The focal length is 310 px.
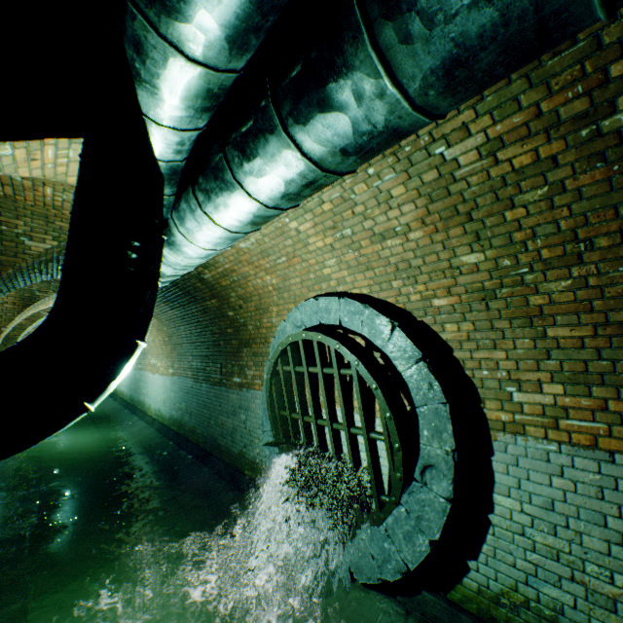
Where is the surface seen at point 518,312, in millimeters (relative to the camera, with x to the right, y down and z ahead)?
(1800, 13, 2711)

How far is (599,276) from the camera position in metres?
2.27

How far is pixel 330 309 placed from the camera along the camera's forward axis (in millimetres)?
4105

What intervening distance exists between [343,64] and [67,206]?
4459 millimetres

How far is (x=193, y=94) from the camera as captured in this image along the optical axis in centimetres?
155

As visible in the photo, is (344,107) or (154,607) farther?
(154,607)

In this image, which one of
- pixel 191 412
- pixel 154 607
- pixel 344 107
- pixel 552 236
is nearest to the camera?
pixel 344 107

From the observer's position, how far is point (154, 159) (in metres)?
1.99

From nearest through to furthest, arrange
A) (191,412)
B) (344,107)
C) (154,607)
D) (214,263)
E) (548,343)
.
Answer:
(344,107)
(548,343)
(154,607)
(214,263)
(191,412)

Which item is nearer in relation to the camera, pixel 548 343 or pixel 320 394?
pixel 548 343

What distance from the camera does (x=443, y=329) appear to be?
10.7 ft

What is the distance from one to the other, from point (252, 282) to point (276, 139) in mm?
4063

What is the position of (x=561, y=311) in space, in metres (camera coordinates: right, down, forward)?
(1.99, 0.00, 2.48)

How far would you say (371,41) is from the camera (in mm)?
996

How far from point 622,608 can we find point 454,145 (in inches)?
137

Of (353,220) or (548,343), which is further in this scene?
(353,220)

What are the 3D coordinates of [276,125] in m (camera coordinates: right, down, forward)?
(-0.16, -0.84, 1.41)

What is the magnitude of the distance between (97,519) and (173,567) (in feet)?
7.57

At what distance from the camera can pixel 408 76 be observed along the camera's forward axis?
3.39ft

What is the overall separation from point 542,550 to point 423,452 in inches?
43.0

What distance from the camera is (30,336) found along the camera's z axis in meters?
2.00

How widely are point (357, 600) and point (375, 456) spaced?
5.01 ft

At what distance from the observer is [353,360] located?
11.3ft
